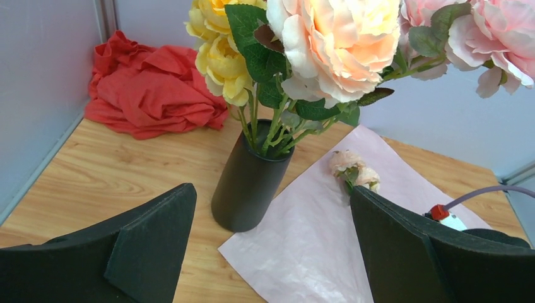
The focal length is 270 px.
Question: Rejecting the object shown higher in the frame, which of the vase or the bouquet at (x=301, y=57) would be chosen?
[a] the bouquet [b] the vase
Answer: [b] the vase

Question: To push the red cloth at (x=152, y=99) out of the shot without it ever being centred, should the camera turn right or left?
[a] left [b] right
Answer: [b] right

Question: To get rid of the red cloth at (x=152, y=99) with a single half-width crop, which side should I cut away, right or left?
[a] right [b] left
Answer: [b] left

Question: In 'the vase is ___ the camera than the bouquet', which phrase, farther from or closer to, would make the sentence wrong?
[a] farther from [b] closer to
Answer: [b] closer to

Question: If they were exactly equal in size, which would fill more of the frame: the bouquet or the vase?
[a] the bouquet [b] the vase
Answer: [a] the bouquet

